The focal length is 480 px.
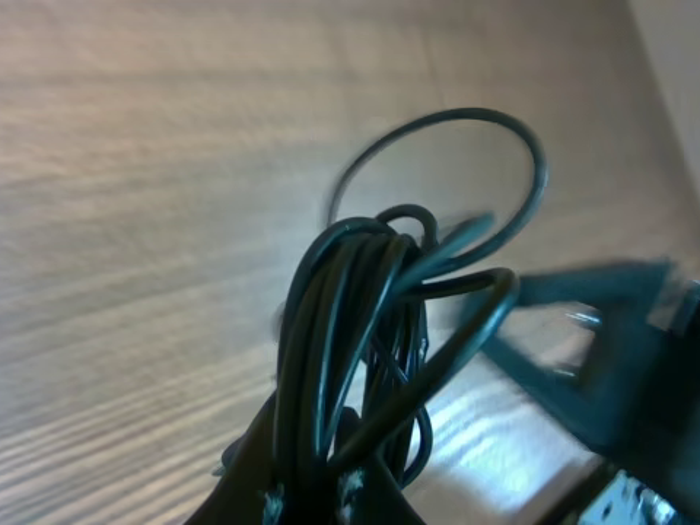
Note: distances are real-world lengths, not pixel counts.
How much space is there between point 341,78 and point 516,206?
0.701 ft

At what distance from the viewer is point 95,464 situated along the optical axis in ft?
0.756

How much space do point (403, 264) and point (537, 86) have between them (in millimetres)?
512

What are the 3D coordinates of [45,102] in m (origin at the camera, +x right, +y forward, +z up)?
(-0.170, 0.249, 0.089)

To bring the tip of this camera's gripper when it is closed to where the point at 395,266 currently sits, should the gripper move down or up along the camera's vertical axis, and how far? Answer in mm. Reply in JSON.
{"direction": "up", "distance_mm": 33}

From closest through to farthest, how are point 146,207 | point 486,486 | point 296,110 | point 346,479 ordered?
point 346,479 < point 146,207 < point 296,110 < point 486,486

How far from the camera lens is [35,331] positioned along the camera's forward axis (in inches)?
8.91

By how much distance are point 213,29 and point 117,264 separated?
17.8 cm

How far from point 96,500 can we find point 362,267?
0.718ft

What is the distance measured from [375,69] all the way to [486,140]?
0.135 meters

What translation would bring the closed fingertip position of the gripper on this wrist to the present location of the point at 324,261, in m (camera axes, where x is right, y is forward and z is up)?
(0.003, 0.007, 0.034)

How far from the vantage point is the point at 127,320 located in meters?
0.252

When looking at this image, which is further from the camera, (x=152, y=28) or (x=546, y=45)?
(x=546, y=45)

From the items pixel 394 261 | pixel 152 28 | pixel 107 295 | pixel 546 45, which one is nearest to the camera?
pixel 394 261

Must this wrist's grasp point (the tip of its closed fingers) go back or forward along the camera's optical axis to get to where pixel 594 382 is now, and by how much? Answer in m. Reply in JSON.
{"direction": "forward", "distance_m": 0.065}

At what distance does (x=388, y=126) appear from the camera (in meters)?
0.395

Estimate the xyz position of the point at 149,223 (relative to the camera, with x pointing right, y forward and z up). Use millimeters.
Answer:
(-118, 269, 23)

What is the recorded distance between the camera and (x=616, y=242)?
566 mm

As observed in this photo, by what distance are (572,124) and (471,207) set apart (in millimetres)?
223

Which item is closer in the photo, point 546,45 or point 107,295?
point 107,295

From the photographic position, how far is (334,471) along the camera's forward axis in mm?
73

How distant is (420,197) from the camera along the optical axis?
1.313 ft

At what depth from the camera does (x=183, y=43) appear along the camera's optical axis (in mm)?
304

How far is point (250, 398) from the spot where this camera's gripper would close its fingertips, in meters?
0.202

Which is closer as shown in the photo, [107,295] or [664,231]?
[107,295]

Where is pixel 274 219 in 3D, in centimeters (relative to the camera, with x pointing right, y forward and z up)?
(-5.1, 31.8, 2.9)

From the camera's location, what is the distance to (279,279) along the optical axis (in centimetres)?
31.1
